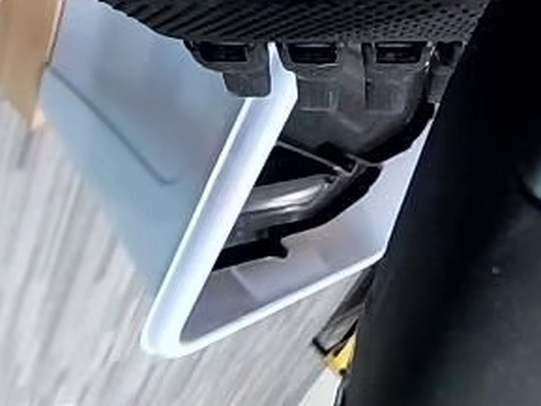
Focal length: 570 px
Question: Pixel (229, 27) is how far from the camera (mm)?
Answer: 100 millimeters.

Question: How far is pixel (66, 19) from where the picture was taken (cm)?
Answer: 56.0 centimeters.

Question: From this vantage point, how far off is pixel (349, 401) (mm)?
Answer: 91 millimeters.

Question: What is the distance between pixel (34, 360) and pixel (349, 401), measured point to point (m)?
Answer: 1.344 meters.

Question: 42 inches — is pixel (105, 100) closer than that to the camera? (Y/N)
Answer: Y.

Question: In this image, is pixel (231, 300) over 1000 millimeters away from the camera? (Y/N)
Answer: N.

